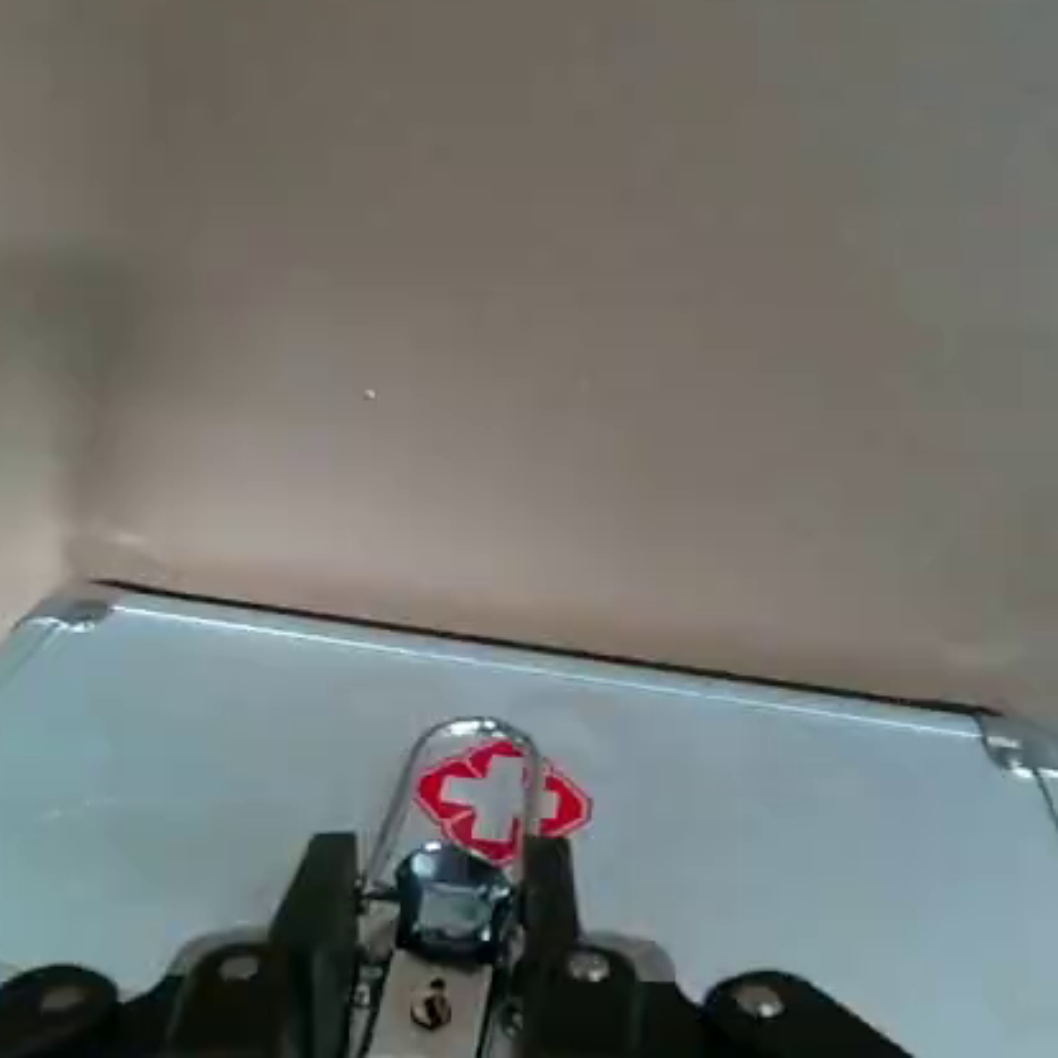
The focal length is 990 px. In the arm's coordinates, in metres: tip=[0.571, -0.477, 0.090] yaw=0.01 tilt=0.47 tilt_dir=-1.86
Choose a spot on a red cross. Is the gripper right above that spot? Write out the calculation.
Red cross: at (500, 791)
Going straight down, the gripper lands at: (444, 887)
Gap right in the picture ~ 0.004 m
Gap up in the picture ~ -0.013 m (measured in the arm's xy plane; from this camera angle, the point appears above the landing spot)
Picture right, in the arm's axes = (cos(yaw), sin(yaw)) = (cos(0.01), sin(0.01)) = (1.000, 0.010)
Picture up, in the arm's axes = (-sin(yaw), cos(yaw)) = (-0.010, 1.000)
Move = gap right * picture right + gap up * picture up = 0.004 * (1.000, 0.010) + (-0.013) * (-0.010, 1.000) = (0.004, -0.013) m
Target = tip + move = (0.571, -0.477) + (0.004, -0.013) = (0.575, -0.490) m
Distance to move = sqrt(0.004**2 + (-0.013)**2) = 0.014 m
Lined up (within 0.02 m)? 0.014 < 0.02, so yes
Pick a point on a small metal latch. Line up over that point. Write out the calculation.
Small metal latch: at (419, 1000)
Going straight down, the gripper lands at: (444, 887)
Gap right in the picture ~ 0.000 m
Gap up in the picture ~ -0.003 m
Picture right, in the arm's axes = (cos(yaw), sin(yaw)) = (cos(0.01), sin(0.01)) = (1.000, 0.010)
Picture up, in the arm's axes = (-sin(yaw), cos(yaw)) = (-0.010, 1.000)
Move = gap right * picture right + gap up * picture up = 0.000 * (1.000, 0.010) + (-0.003) * (-0.010, 1.000) = (0.000, -0.003) m
Target = tip + move = (0.571, -0.477) + (0.000, -0.003) = (0.571, -0.480) m
Distance to move = sqrt(0.000**2 + (-0.003)**2) = 0.003 m
Lined up already (within 0.02 m)? 0.003 < 0.02, so yes
